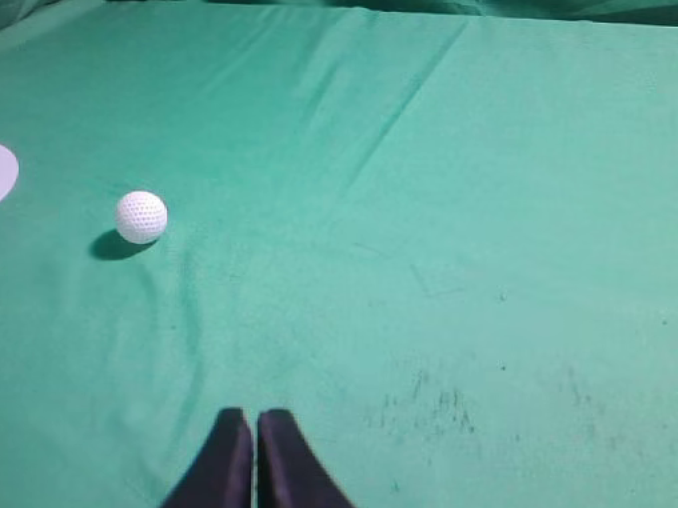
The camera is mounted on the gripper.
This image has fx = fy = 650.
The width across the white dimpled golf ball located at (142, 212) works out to 0.039 m.
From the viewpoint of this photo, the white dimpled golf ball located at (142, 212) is 0.492 m away.
